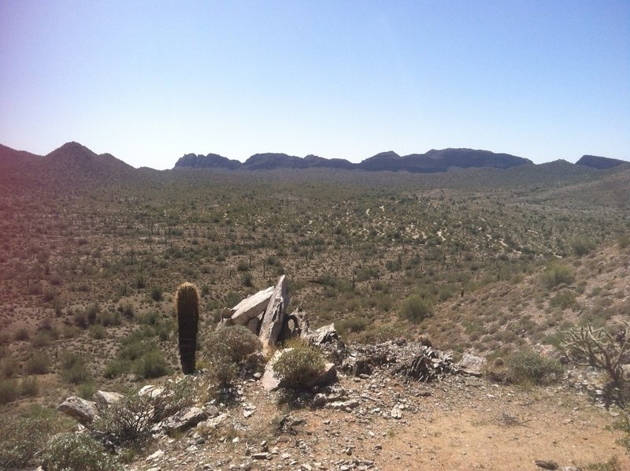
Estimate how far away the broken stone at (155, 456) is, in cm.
767.2
